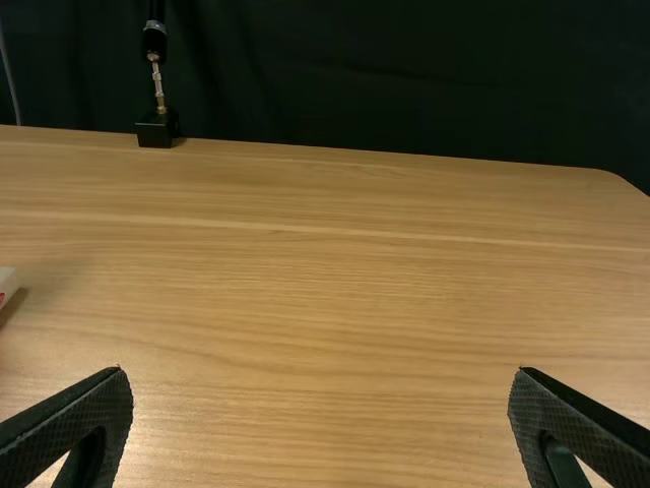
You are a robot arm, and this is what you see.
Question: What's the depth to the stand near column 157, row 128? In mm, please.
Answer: 550 mm

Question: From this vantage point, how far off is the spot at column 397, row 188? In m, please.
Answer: 0.512 m

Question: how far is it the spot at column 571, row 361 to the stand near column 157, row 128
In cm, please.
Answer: 55.0 cm

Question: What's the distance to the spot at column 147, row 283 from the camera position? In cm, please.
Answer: 33.3 cm

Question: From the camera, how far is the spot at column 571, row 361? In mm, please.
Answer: 298 mm

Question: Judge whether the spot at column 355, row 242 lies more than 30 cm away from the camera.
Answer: Yes

